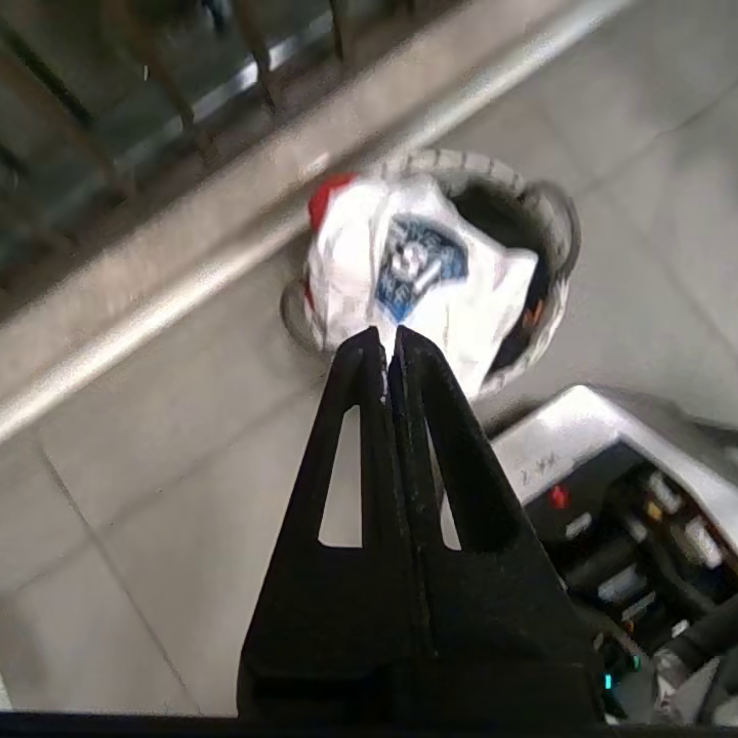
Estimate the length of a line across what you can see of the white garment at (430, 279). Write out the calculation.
Real size ≈ 30.4 cm
Endpoints: (314, 240), (521, 311)
Size in the image = √((521 - 314)² + (311 - 240)²) = 219 px
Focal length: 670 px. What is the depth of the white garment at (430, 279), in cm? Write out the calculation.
Depth = focal length · real size / size in the image = 670 · 30.4 / 219 = 93.0 cm
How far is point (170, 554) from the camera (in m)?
1.28
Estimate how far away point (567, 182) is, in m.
1.27
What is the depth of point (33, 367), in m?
1.13
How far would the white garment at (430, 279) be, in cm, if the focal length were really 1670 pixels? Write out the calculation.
Depth = focal length · real size / size in the image = 1670 · 30.4 / 219 = 231.8 cm
